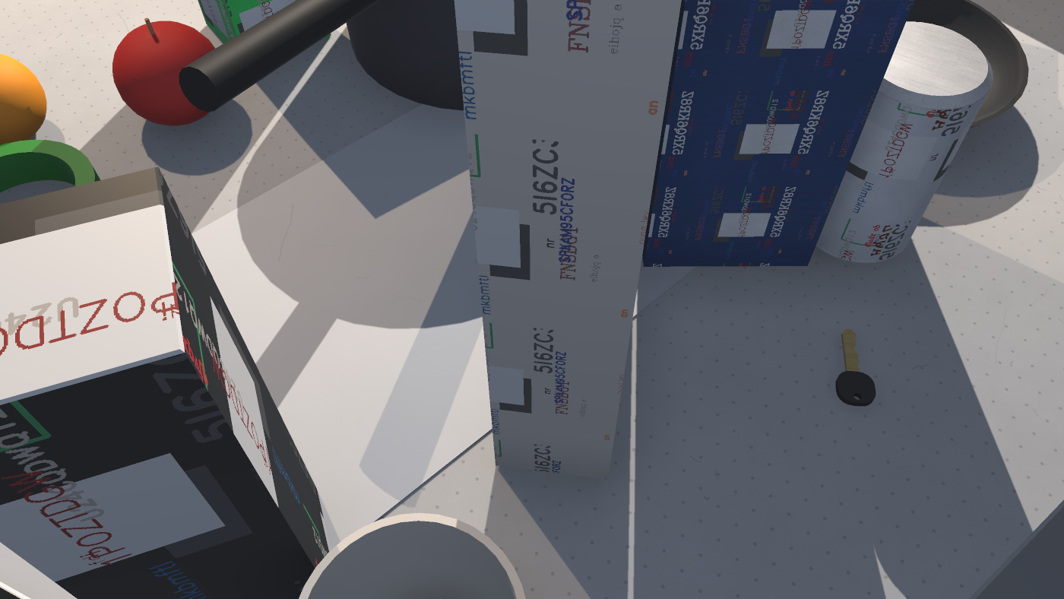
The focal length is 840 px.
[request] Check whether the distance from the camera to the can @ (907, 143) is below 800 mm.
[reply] Yep
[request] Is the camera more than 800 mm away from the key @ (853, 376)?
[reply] Nope
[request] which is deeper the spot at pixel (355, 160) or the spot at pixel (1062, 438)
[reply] The spot at pixel (355, 160) sits farther back.
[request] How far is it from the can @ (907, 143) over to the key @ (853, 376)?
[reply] Around 121 mm, point to point.
